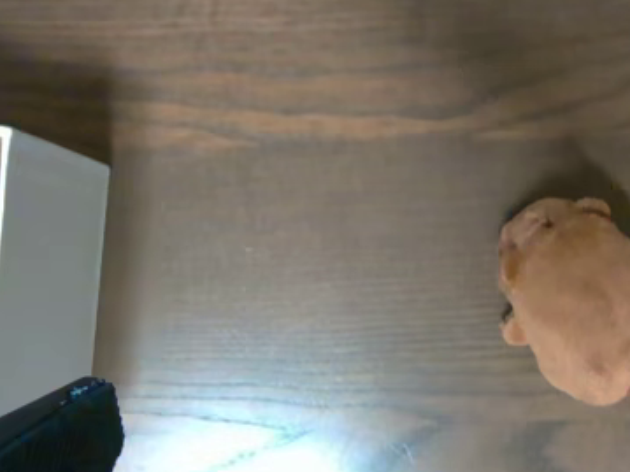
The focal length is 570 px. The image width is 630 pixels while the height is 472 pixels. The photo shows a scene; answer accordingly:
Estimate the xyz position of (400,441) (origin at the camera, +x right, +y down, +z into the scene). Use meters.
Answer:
(0.054, 0.127, 0.353)

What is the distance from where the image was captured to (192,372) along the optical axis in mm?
371

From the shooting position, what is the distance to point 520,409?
345 mm

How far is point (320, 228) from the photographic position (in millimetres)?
368

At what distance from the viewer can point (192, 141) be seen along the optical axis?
0.381 meters

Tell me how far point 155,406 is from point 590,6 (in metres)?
0.384

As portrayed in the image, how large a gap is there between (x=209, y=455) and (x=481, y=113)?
0.277 m

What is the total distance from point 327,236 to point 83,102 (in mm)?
184

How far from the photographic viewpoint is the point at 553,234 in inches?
11.30

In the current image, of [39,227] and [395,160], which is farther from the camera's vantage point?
[395,160]

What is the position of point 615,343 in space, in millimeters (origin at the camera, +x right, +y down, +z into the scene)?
(149, 53, 268)

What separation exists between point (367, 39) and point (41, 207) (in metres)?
0.219

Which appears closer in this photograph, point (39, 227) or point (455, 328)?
point (39, 227)

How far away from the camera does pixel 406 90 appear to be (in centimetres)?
36.7

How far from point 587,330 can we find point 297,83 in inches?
9.17

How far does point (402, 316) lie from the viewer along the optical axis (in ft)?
1.173

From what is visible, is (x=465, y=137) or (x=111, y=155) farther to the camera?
(x=111, y=155)

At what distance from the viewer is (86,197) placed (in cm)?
35.9

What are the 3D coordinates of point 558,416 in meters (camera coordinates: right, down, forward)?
(0.152, 0.113, 0.342)

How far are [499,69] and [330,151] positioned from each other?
0.124 metres

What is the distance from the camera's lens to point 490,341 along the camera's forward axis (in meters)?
0.350
